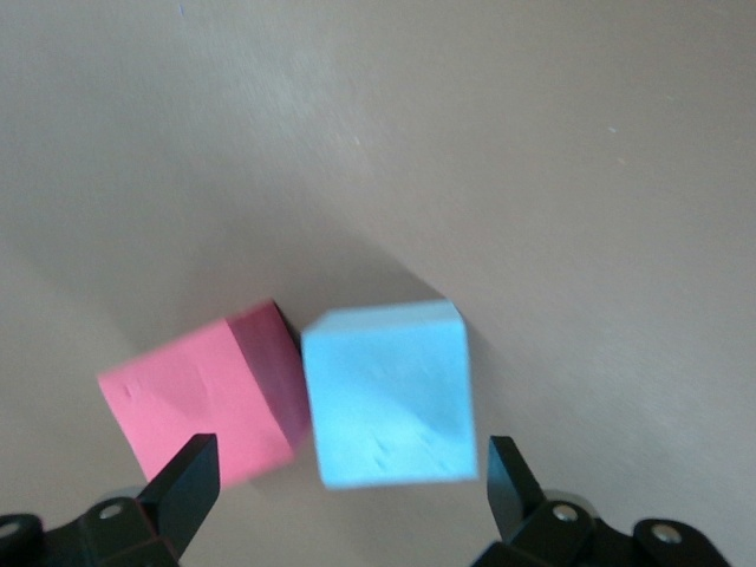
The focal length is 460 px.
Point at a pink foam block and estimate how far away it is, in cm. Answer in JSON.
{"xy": [229, 380], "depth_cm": 17.4}
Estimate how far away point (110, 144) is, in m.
0.229
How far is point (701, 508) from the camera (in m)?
0.226
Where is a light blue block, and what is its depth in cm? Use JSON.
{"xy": [386, 369], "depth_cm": 17.0}
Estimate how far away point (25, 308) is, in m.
0.240
